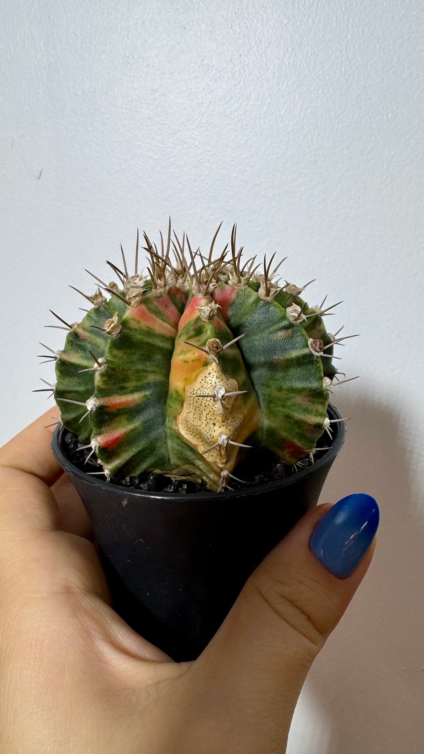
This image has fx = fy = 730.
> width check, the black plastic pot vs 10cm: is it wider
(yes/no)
no
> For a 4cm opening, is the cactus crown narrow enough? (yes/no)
no
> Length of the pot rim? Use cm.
~5.4cm
